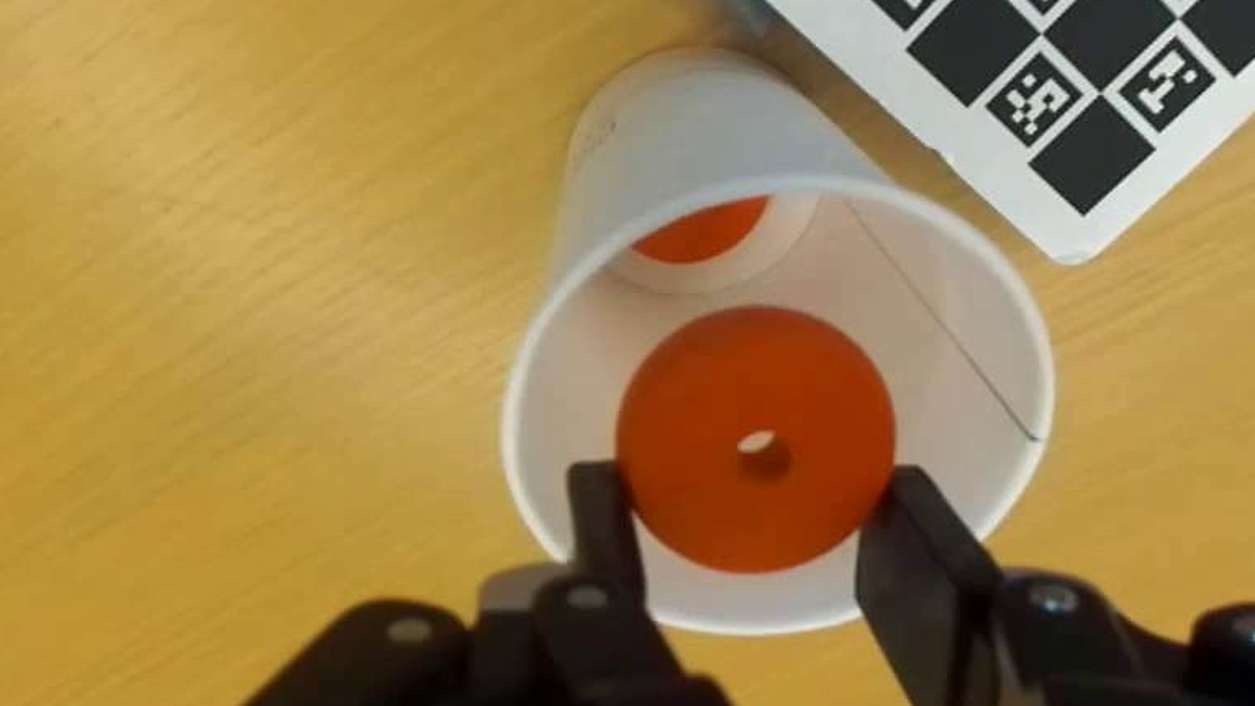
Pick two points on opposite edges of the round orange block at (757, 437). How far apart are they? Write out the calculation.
Actual size ≈ 3.8 cm
Edge pixels: (713, 314), (803, 564)
Size in pixels = √((803 − 713)² + (564 − 314)²) = 266 px
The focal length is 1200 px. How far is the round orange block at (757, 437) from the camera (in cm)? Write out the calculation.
Distance from the camera = focal length × actual size ÷ size in pixels = 1200 × 3.8 ÷ 266 = 17.1 cm
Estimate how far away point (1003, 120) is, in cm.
25.8
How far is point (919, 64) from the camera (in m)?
0.250
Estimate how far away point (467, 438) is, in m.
0.328
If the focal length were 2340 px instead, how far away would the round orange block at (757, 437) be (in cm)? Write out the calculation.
Distance from the camera = focal length × actual size ÷ size in pixels = 2340 × 3.8 ÷ 266 = 33.4 cm
